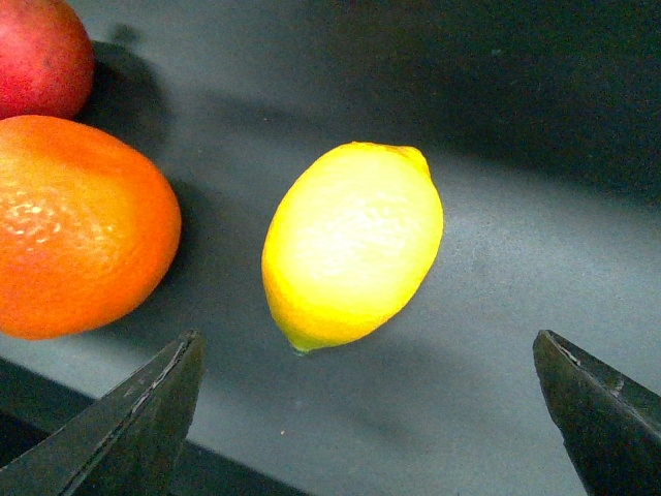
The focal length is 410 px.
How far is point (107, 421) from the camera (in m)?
0.07
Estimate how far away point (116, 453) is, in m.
0.07
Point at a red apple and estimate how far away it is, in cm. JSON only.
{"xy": [46, 56], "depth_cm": 18.8}
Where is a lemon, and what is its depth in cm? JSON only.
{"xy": [352, 243], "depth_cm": 13.4}
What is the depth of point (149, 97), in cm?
23.1
